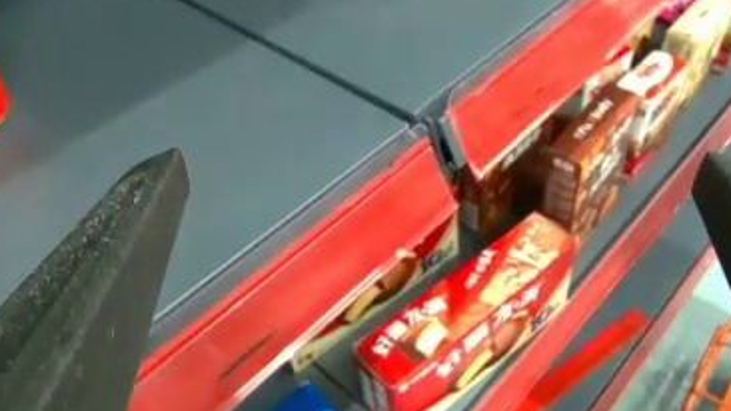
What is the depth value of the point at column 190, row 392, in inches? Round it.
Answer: 10 inches.
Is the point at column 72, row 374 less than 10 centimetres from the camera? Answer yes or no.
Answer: Yes.
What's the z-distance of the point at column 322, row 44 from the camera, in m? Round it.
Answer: 0.36 metres.
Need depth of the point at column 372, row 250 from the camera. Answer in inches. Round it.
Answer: 12 inches.
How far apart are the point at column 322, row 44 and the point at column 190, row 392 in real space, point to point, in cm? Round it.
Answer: 20 centimetres.
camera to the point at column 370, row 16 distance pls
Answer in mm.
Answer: 375 millimetres.
